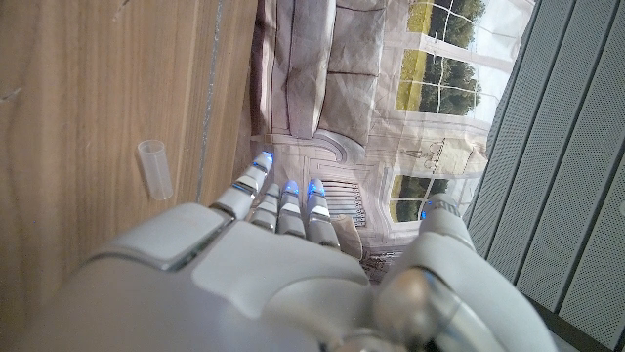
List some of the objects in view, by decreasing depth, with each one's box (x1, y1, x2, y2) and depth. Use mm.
1. gray perforated metal panel: [469, 0, 574, 256]; 1290 mm
2. gray perforated metal panel: [487, 0, 618, 281]; 1247 mm
3. printed fabric backdrop: [250, 0, 534, 284]; 644 mm
4. clear plastic tube: [138, 140, 173, 200]; 223 mm

